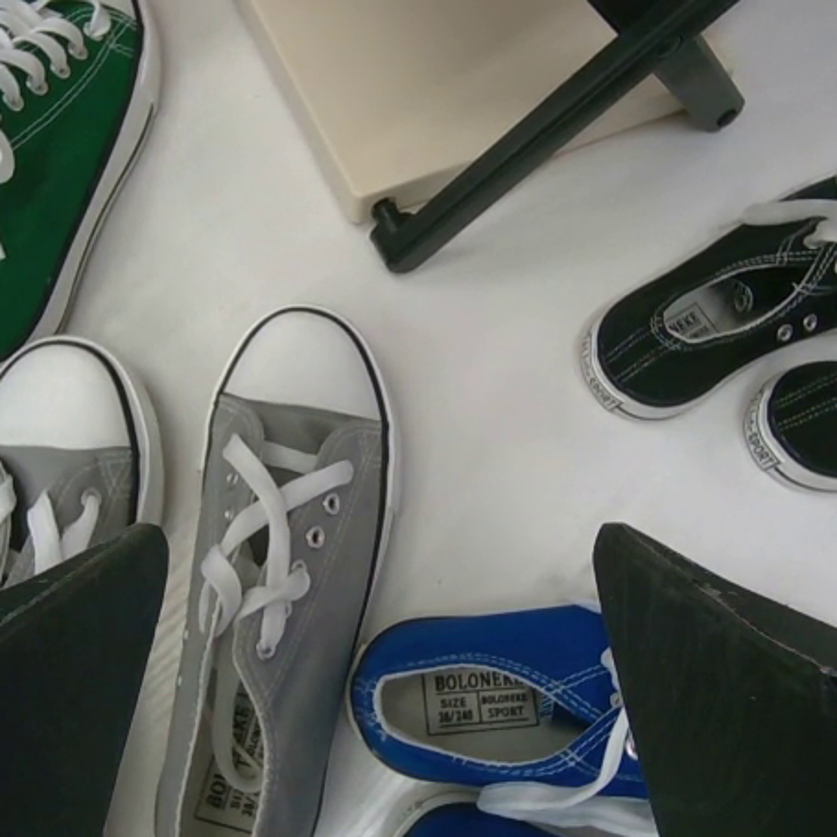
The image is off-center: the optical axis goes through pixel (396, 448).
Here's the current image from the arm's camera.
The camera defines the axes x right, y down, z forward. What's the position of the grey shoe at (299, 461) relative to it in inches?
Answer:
[-1.6, 0.2, 11.7]
